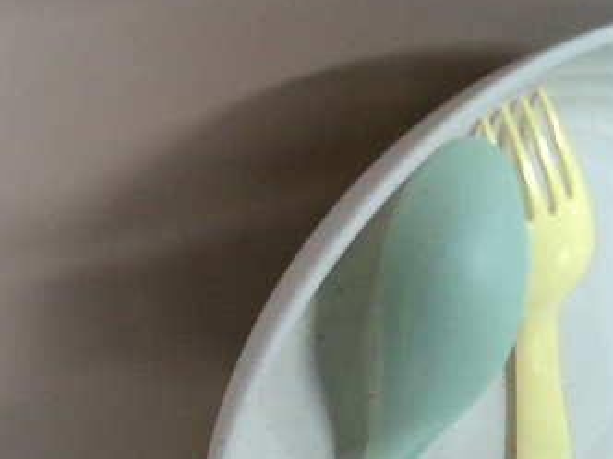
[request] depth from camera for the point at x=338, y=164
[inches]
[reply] 7.4 inches
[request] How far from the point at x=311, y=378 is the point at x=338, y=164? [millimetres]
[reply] 59 millimetres
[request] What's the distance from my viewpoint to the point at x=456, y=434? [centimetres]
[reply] 19.2 centimetres
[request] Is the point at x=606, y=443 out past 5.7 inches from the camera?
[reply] yep
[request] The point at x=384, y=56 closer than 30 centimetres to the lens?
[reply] yep
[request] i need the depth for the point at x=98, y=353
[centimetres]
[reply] 19.2 centimetres
